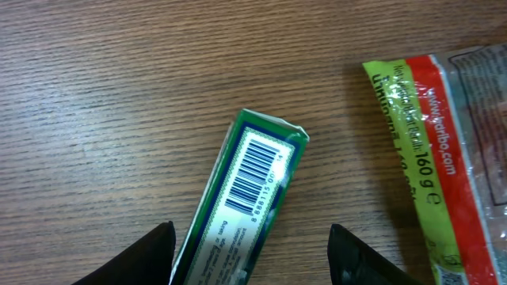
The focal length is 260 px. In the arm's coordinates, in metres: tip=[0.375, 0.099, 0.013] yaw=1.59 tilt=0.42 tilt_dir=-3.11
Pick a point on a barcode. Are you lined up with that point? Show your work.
Barcode: at (257, 161)
Going straight down, the gripper lands at: (250, 236)
Error right in the image: about 0.003 m
Error up in the image: about 0.028 m
Image right, in the arm's axes = (cos(yaw), sin(yaw)) = (cos(1.59), sin(1.59)) = (-0.019, 1.000)
Image up, in the arm's axes = (-sin(yaw), cos(yaw)) = (-1.000, -0.019)
Move = error right * image right + error up * image up = 0.003 * (-0.019, 1.000) + 0.028 * (-1.000, -0.019) = (-0.028, 0.002) m
Goal = tip + move = (0.375, 0.099) + (-0.028, 0.002) = (0.347, 0.101) m
Distance to move = sqrt((-0.028)^2 + 0.002^2) = 0.028 m
Lined up (within 0.02 m)? 0.028 >= 0.02, so no
